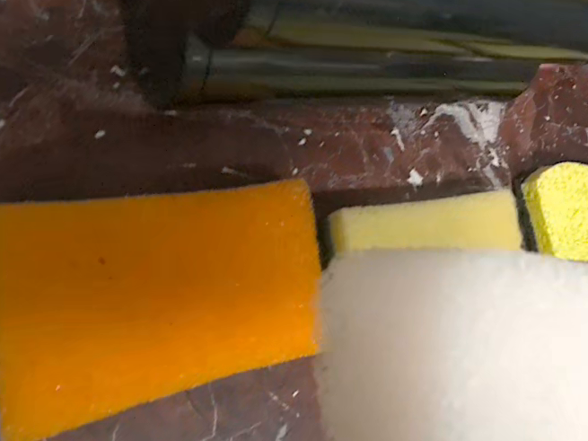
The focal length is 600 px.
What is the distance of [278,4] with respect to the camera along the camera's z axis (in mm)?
182

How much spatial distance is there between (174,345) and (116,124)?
85 mm

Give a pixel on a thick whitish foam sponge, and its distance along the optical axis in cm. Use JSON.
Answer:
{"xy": [526, 376], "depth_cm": 8.8}

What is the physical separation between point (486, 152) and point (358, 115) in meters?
0.09

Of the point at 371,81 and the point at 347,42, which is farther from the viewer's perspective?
the point at 371,81

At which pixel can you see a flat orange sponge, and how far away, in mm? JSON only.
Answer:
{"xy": [144, 300], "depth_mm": 237}

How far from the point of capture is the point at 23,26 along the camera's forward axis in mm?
256

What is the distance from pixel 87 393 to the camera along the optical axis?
0.23m

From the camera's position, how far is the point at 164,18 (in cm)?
27.9

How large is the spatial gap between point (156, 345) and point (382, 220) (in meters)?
0.11

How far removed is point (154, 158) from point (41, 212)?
0.05 meters

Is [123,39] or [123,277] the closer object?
[123,277]

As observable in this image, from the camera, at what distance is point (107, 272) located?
0.23 meters

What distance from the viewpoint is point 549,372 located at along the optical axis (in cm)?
9.1

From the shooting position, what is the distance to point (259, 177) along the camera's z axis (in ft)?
0.94

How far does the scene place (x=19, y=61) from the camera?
0.25 meters

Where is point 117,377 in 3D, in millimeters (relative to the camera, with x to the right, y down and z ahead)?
(-55, 49, 230)

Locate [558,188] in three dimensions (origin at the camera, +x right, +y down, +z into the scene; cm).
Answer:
(16.3, -1.8, 34.6)

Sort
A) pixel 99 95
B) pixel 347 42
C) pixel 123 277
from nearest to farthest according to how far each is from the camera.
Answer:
1. pixel 347 42
2. pixel 123 277
3. pixel 99 95
